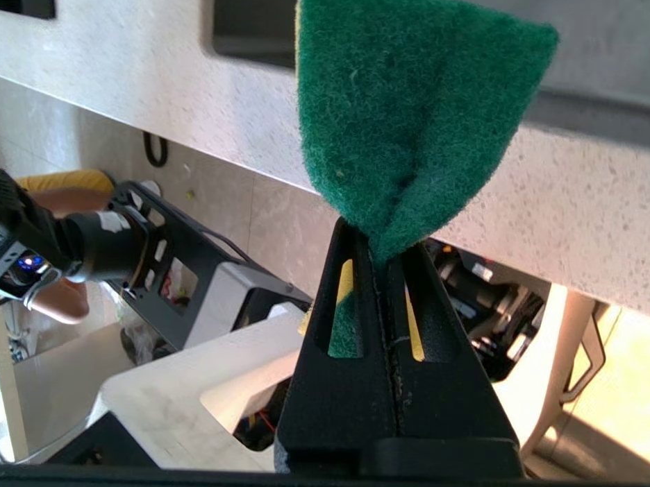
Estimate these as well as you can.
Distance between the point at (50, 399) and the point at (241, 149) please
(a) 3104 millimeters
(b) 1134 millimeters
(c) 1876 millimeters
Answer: (c) 1876 millimeters
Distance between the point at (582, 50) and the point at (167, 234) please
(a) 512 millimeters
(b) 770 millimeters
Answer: (a) 512 millimeters
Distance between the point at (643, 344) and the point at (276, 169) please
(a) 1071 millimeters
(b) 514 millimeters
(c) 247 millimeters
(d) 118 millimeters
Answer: (a) 1071 millimeters
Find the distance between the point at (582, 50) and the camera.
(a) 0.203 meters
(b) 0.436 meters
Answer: (b) 0.436 meters
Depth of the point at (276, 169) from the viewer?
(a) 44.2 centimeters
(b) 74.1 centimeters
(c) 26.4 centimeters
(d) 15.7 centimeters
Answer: (a) 44.2 centimeters
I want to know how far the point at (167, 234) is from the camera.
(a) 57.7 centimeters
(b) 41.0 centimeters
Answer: (a) 57.7 centimeters
